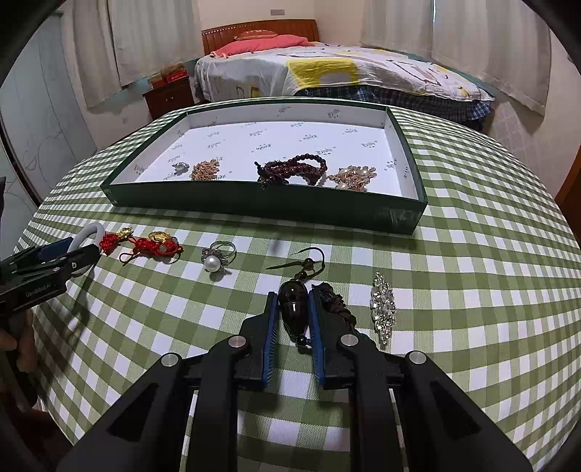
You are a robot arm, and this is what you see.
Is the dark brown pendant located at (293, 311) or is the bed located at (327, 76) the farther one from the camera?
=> the bed
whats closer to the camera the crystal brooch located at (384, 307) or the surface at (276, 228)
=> the crystal brooch located at (384, 307)
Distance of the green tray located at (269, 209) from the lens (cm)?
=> 17 cm
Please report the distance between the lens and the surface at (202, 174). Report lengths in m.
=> 0.22 m
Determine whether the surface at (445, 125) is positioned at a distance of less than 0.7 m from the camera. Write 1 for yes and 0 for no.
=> 1
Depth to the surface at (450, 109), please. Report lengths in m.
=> 0.73 m
